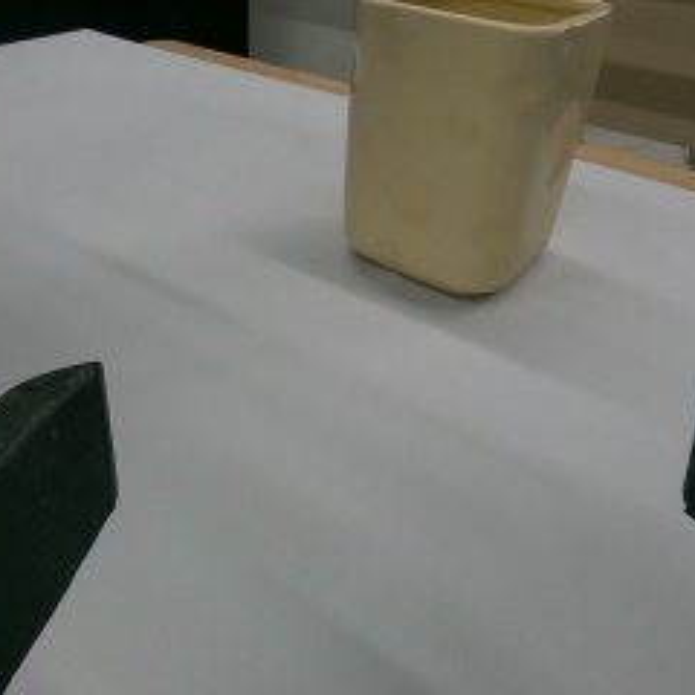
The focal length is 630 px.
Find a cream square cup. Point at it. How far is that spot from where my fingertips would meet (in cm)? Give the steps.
Where the fingertips would meet: pixel (393, 383), depth ≈ 11.2 cm
Cream square cup: pixel (473, 70), depth ≈ 21.1 cm
Ahead = object depth - fingertip depth = 21.1 - 11.2 = 9.9 cm
Right of the fingertips ≈ 3.5 cm
Down from the fingertips ≈ -9.9 cm
Total distance = √(ahead² + right² + down²) = √(9.9² + 3.5² + (-9.9)²) = 14.4 cm
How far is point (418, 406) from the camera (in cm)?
21.7
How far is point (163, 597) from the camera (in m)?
0.16
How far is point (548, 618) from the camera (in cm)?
15.8
